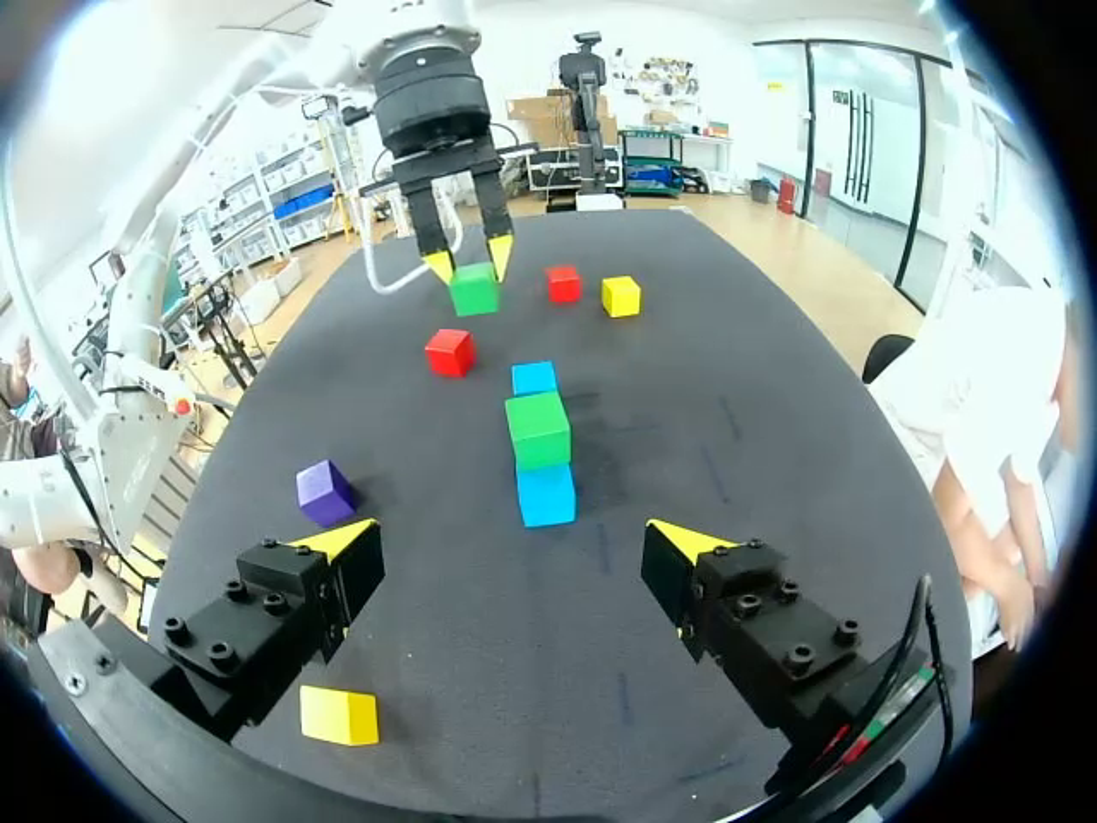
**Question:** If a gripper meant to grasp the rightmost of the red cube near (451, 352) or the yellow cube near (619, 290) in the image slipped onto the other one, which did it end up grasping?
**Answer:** the red cube

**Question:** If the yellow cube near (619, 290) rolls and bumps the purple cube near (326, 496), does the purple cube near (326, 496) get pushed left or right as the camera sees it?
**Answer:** left

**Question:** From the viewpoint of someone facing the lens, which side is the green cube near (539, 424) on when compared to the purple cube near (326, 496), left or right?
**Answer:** left

